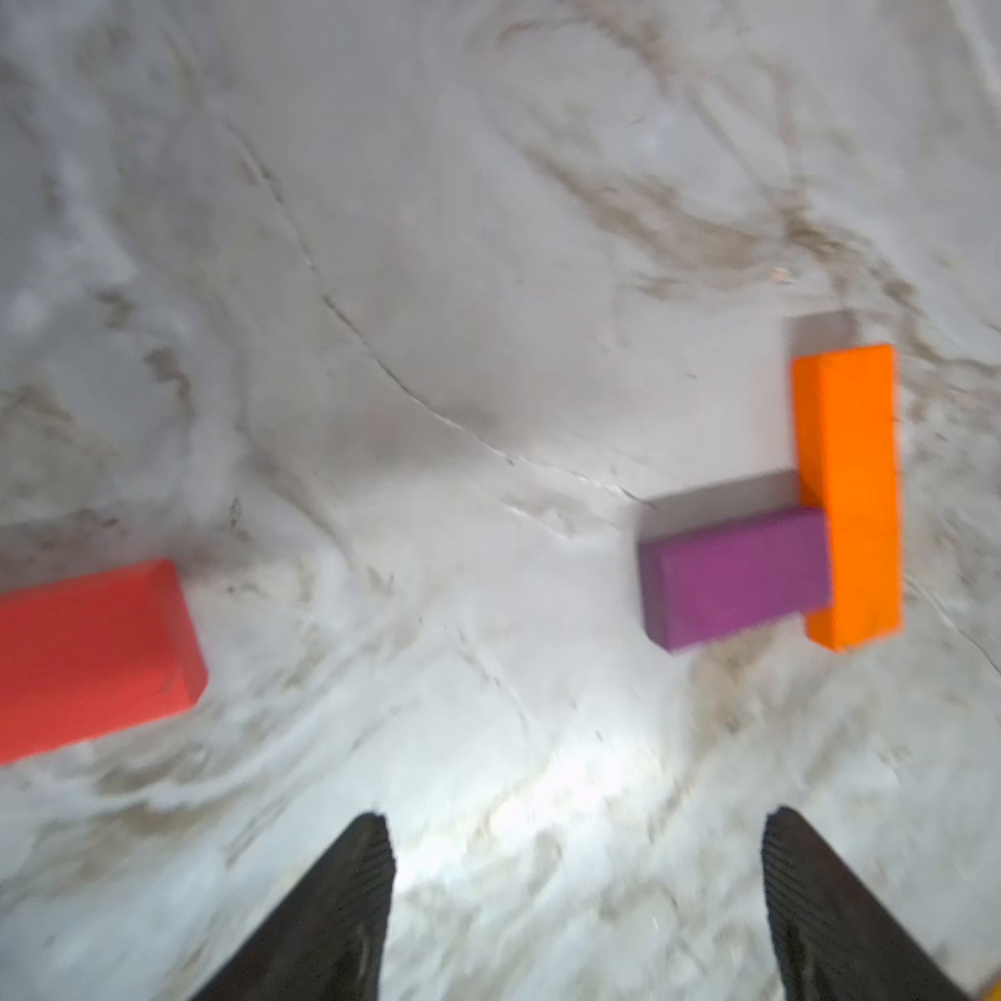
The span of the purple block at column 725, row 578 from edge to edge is 2.8 centimetres.
